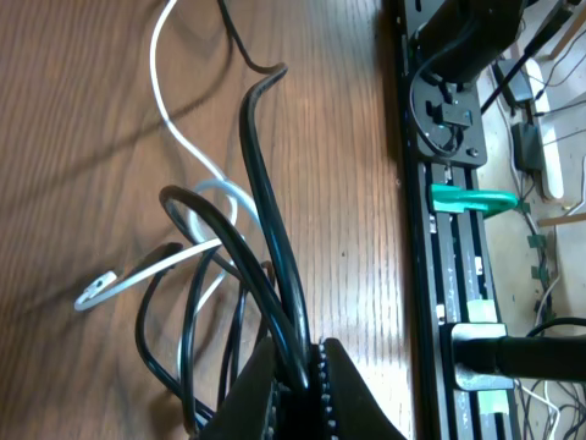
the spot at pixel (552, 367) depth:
0.220 m
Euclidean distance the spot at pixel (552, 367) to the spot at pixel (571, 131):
2.042 m
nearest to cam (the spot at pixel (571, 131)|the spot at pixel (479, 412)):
the spot at pixel (479, 412)
